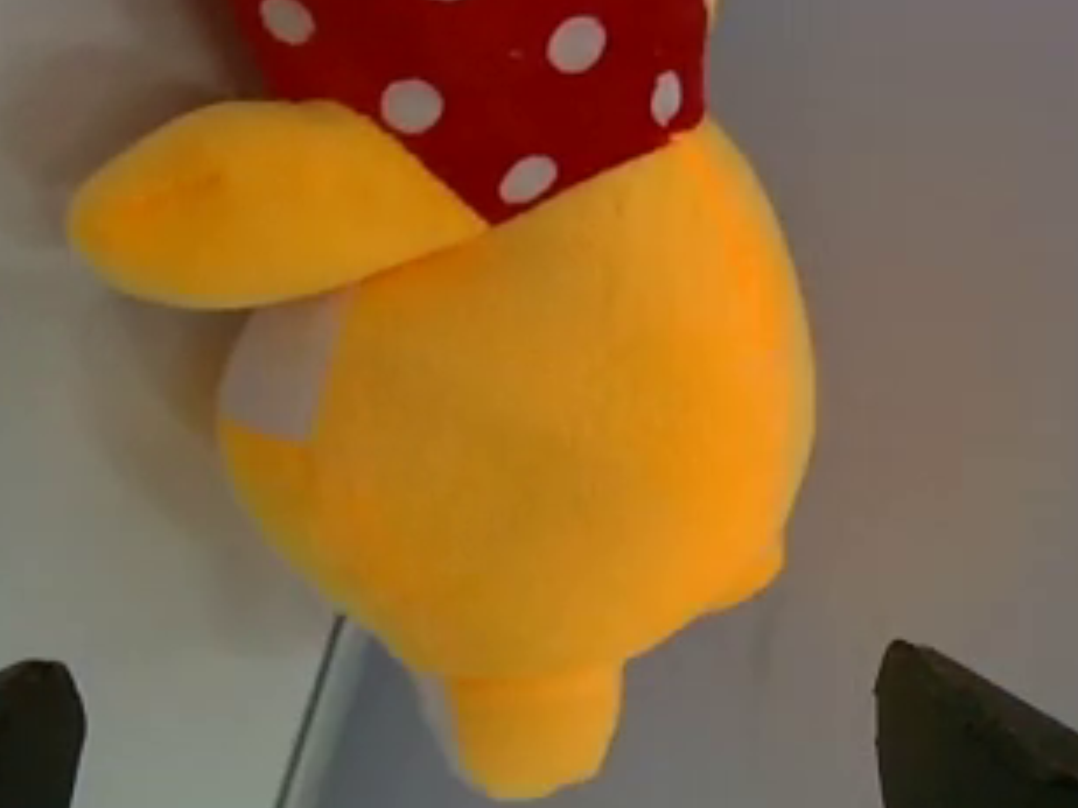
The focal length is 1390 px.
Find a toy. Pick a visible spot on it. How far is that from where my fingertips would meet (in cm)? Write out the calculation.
Where the fingertips would meet: pixel (473, 679), depth: about 14.9 cm
Toy: pixel (519, 386), depth: about 20.2 cm
Forward = object depth - fingertip depth = 20.2 - 14.9 = 5.3 cm
Right of the fingertips: about 0.5 cm
Down from the fingertips: about -3.6 cm
Straight-line distance = sqrt(forward^2 + right^2 + down^2) = sqrt(5.3^2 + 0.5^2 + (-3.6)^2) = 6.4 cm
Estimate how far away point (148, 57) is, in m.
0.214
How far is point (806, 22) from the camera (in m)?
0.294
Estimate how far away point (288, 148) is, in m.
0.184
